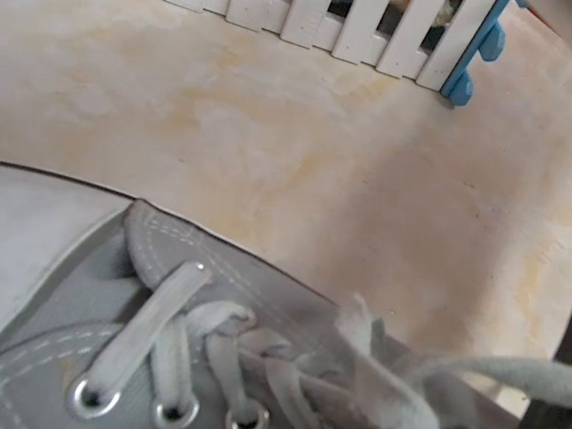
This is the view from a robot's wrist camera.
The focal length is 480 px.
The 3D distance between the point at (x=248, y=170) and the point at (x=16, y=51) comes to 9.7 centimetres.
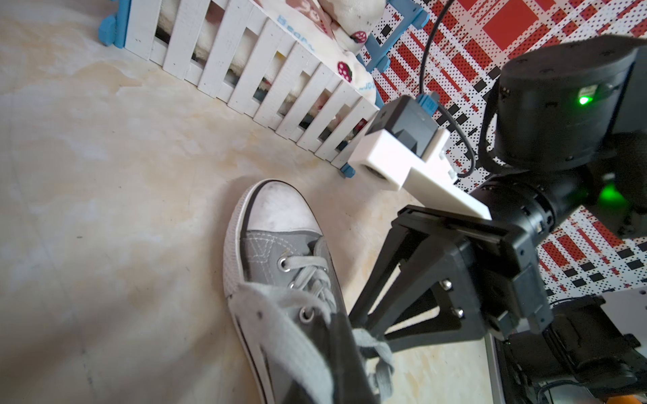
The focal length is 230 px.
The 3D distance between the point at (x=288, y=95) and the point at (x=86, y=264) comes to 22.2 centimetres.
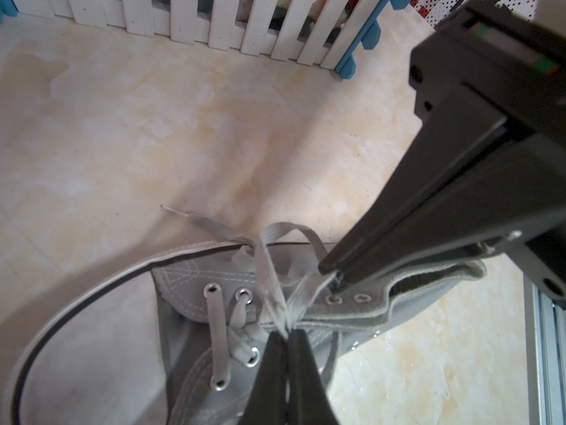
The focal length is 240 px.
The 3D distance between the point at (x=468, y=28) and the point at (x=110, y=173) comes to 19.9 centimetres.
